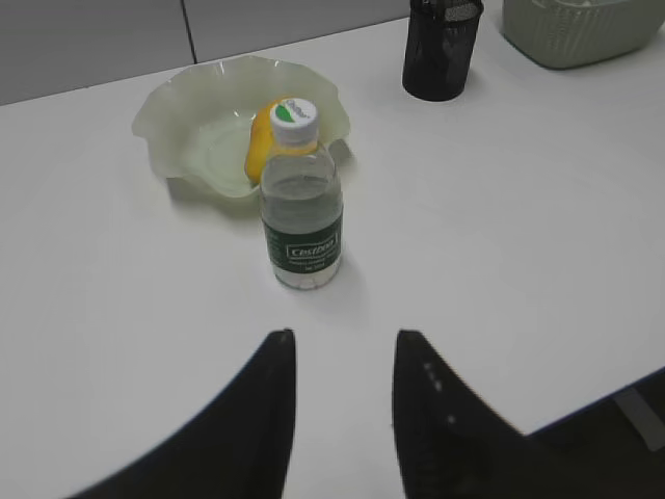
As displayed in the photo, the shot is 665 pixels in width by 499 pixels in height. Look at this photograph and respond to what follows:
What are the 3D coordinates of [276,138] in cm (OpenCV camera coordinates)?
(-3.6, -6.0, 33.1)

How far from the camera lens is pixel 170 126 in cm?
53.9

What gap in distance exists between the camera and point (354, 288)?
0.44 meters

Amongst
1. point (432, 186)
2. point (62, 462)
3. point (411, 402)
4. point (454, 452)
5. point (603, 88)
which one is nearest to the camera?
point (454, 452)

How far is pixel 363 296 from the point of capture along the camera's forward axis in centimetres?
43.4

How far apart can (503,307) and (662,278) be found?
149mm

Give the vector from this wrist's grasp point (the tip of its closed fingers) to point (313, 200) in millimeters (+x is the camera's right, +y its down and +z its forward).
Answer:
(-16, -54, 239)

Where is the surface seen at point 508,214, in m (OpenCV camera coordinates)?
(0.171, -0.016, 0.498)

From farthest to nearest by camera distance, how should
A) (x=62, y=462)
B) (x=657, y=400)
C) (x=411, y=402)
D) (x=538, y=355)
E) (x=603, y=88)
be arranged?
(x=657, y=400), (x=603, y=88), (x=538, y=355), (x=62, y=462), (x=411, y=402)

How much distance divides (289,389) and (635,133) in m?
0.61

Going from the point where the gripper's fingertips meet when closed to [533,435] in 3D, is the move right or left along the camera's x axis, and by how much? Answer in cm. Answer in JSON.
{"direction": "right", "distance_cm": 13.8}

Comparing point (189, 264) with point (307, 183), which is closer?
point (307, 183)

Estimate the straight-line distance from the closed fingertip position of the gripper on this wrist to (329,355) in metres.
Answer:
0.28

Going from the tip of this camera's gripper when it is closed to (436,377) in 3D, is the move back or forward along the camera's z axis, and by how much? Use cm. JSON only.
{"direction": "back", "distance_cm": 2.8}

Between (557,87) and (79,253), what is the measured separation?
1.873ft

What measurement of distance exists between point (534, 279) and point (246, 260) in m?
0.25

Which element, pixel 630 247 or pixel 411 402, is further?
pixel 630 247

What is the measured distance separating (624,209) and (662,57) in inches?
12.39

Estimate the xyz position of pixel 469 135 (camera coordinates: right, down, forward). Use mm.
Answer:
(154, -108, 577)

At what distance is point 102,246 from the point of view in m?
0.47

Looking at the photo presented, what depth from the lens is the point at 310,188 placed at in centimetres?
35.3

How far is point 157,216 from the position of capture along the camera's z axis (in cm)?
49.3

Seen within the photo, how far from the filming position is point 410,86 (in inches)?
24.63

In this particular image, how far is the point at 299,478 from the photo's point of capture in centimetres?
33.8

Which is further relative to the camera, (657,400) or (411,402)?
(657,400)

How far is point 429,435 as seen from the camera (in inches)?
3.19

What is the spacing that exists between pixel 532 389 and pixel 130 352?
12.03 inches
